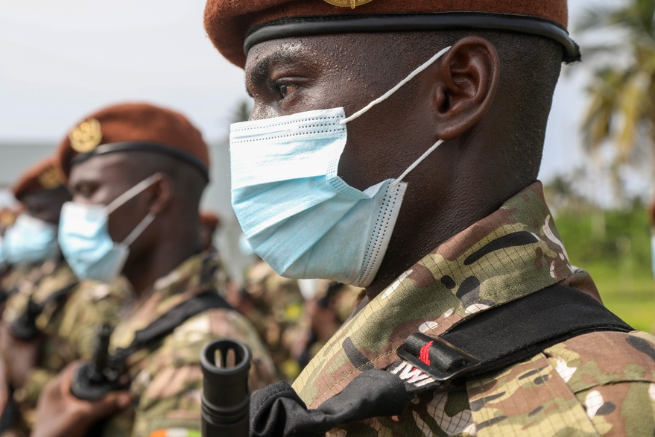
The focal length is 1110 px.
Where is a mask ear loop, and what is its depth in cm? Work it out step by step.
Pixel: (396, 86)
Opposite edges: (340, 124), (450, 47)
Span in the image = √((450 - 340)² + (124 - 47)²) = 134 px
Physical span ≈ 8.8 cm
Depth = focal length × physical span / span in the image = 1110 × 8.8 / 134 = 72.9 cm
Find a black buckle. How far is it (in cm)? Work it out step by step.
Pixel: (437, 357)
Opposite edges: (399, 347), (476, 368)
Span in the image = √((476 - 399)² + (368 - 347)²) = 80 px
Physical span ≈ 4.7 cm
Depth = focal length × physical span / span in the image = 1110 × 4.7 / 80 = 65.2 cm
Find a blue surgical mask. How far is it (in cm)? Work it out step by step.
Pixel: (313, 195)
Opposite edges: (266, 121), (366, 284)
Span in the image = √((366 - 266)² + (284 - 121)²) = 191 px
Physical span ≈ 12.9 cm
Depth = focal length × physical span / span in the image = 1110 × 12.9 / 191 = 75.0 cm
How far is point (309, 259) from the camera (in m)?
0.758
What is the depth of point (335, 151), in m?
0.734
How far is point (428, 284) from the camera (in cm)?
70.1
